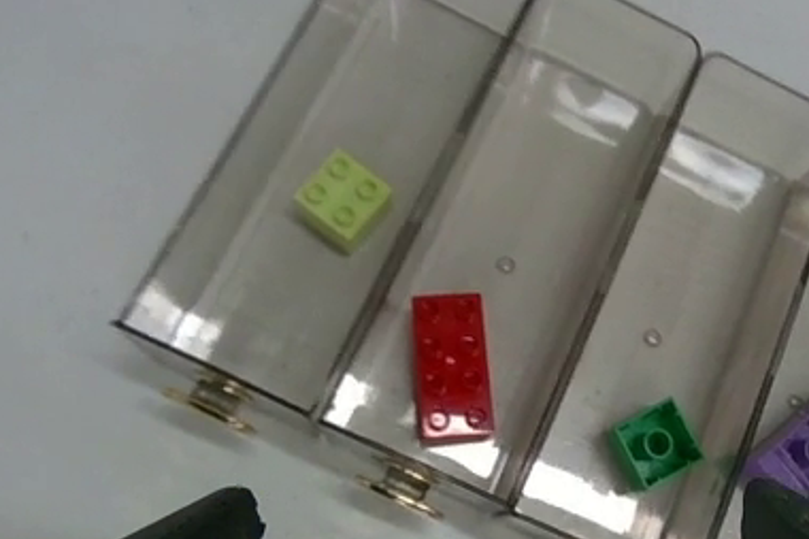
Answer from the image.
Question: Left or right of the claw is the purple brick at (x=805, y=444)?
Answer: right

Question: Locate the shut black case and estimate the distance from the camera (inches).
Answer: I'd need a view that shows the shut black case, and this one doesn't.

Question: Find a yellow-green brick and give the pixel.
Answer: (x=343, y=197)

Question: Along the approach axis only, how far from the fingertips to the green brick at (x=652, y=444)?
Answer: ~5.9 inches

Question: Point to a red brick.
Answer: (x=454, y=363)

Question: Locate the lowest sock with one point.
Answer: I don't see the lowest sock anywhere in the frame.

